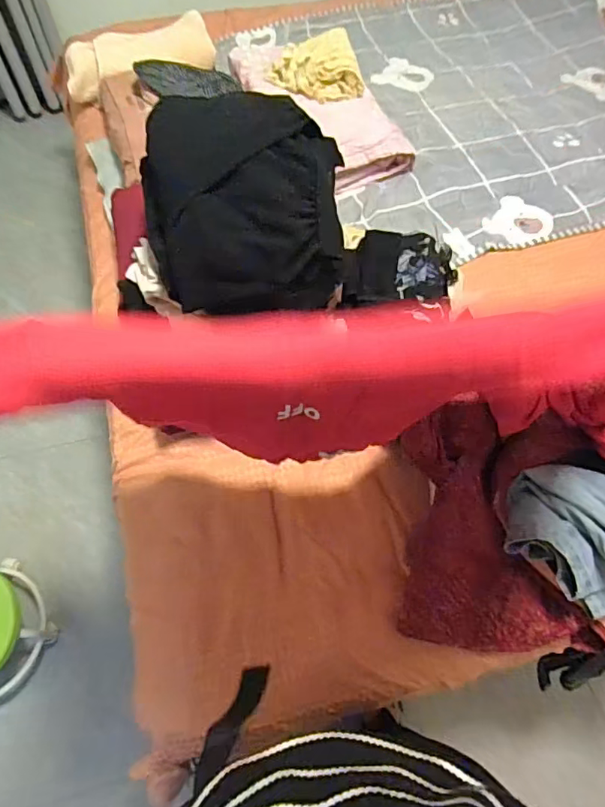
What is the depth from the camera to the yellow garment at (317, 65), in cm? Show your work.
Edge pixels: (271, 81), (355, 53)
True size parallel to the image plane ≈ 20.8 cm
Size in the image = √((355 - 271)² + (81 - 53)²) = 89 px
Focal length ≈ 520 px
Distance = focal length × true size / size in the image = 520 × 20.8 / 89 = 121.5 cm
